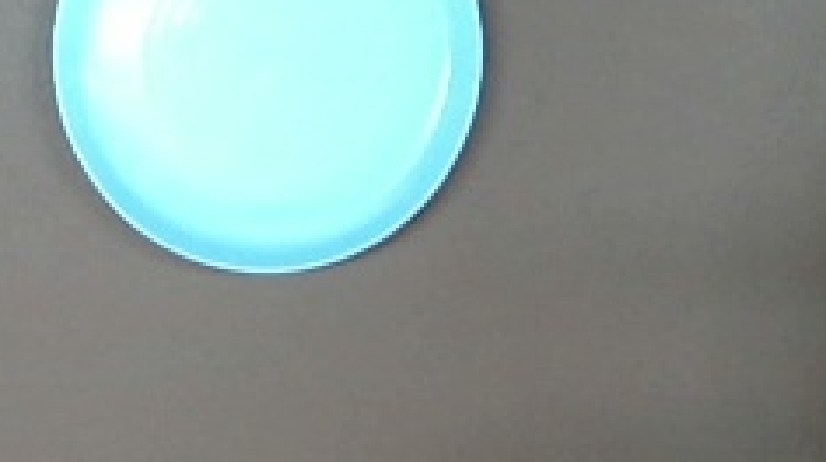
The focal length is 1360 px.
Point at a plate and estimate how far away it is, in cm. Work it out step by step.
Position in the image: (267, 26)
Endpoints: (54, 52), (481, 52)
Span in the image = 481 - 54 = 427 px
Real span: about 18.5 cm
Distance from the camera = focal length * real span / span in the image = 1360 * 18.5 / 427 = 58.9 cm
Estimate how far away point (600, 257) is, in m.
0.610
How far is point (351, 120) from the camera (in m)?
0.596
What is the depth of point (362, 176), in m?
0.601
